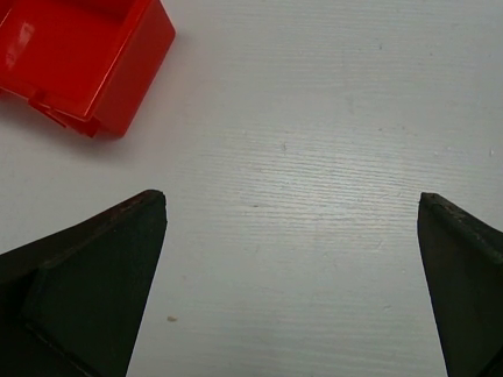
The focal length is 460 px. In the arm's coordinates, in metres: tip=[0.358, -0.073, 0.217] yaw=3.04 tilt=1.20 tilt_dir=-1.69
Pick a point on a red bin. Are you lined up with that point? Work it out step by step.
Red bin: at (52, 36)
Spot straight below the gripper: (285, 258)
Error right in the picture ≈ -0.202 m
Error up in the picture ≈ 0.181 m
Picture right, in the arm's axes = (cos(yaw), sin(yaw)) = (cos(3.04), sin(3.04)) = (-0.995, 0.101)
Picture up, in the arm's axes = (-sin(yaw), cos(yaw)) = (-0.101, -0.995)
Move = error right × picture right + error up × picture up = -0.202 × (-0.995, 0.101) + 0.181 × (-0.101, -0.995) = (0.183, -0.200) m
Goal = tip + move = (0.358, -0.073) + (0.183, -0.200) = (0.541, -0.273) m
Length of the move = √(0.183² + (-0.200)²) = 0.271 m
Lined up (within 0.02 m)? 0.271 ≥ 0.02, so no
